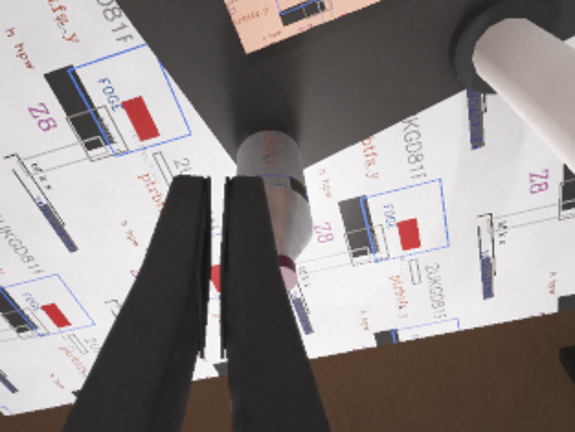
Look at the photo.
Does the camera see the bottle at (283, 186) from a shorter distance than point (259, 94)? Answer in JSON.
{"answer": true}

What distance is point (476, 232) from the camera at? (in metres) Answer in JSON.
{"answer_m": 0.627}

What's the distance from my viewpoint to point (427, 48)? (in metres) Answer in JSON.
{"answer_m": 0.472}

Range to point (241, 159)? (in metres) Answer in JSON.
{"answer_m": 0.480}

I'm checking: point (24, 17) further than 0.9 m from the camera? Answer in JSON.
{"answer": false}

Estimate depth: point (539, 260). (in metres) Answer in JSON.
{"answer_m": 0.663}

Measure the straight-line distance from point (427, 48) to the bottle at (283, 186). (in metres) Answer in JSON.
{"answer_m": 0.199}

